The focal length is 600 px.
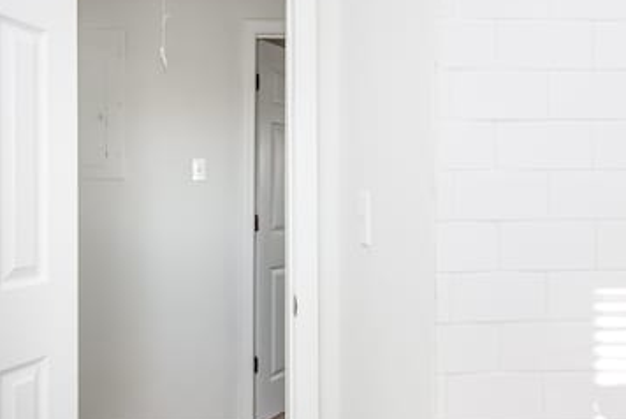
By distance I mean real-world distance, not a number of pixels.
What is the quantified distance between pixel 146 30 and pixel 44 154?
5.50 ft

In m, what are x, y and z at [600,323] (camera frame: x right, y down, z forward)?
(0.43, 0.17, 0.97)

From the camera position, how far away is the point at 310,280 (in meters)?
1.65

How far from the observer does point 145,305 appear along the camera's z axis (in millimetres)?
2907

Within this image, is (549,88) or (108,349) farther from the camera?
(108,349)

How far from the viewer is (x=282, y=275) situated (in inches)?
130

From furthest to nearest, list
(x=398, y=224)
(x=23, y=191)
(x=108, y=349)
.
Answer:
1. (x=108, y=349)
2. (x=23, y=191)
3. (x=398, y=224)

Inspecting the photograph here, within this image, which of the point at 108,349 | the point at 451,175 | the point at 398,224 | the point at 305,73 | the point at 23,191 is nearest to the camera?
the point at 451,175

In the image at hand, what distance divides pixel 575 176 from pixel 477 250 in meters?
0.19

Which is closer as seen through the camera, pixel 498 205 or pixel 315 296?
pixel 498 205

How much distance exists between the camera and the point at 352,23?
4.92 feet

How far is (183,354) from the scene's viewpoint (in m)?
2.96

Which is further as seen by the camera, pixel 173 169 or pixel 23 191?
pixel 173 169

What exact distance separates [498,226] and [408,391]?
324 millimetres

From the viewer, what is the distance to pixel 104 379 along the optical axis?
2.88 metres

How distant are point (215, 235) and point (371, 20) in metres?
1.85

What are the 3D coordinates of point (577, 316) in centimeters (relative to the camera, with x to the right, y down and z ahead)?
(39, 16, 97)

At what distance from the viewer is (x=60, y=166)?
1.43 m

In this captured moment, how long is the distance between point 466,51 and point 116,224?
7.56 feet

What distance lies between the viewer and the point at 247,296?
9.80 feet

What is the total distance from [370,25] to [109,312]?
2.14m

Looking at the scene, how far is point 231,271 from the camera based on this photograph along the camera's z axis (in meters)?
2.99

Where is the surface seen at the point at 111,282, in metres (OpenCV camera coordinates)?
(-1.01, 0.37, 2.87)
